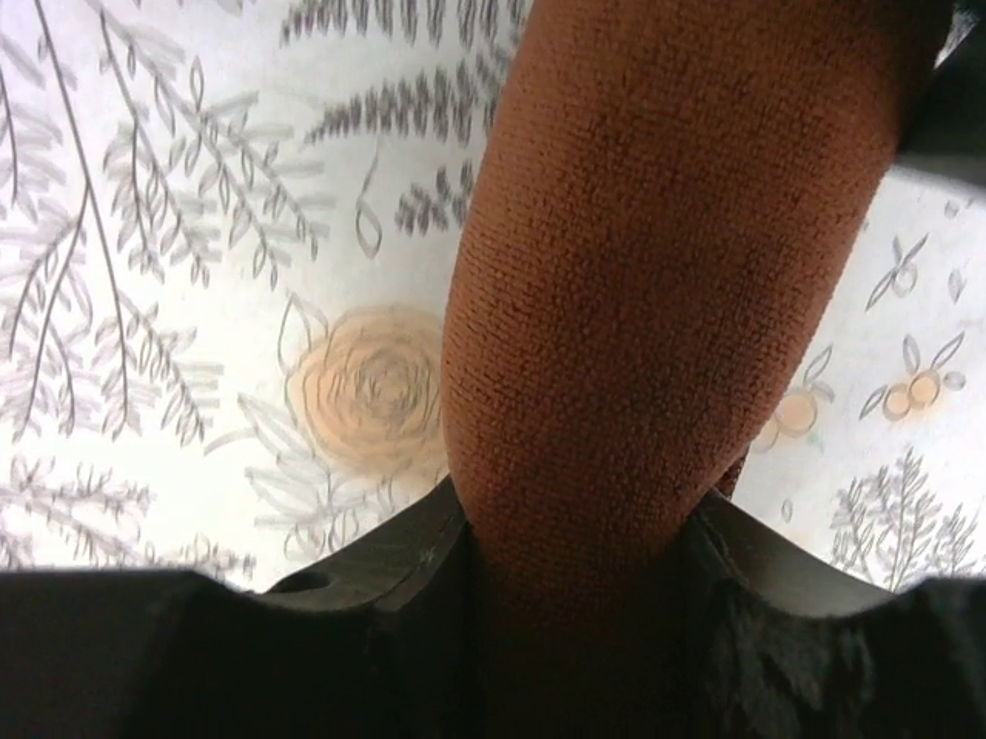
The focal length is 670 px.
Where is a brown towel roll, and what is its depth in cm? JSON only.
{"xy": [646, 231], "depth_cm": 8.5}
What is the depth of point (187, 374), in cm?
13.7
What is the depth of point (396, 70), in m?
0.127
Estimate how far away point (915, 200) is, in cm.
15.7
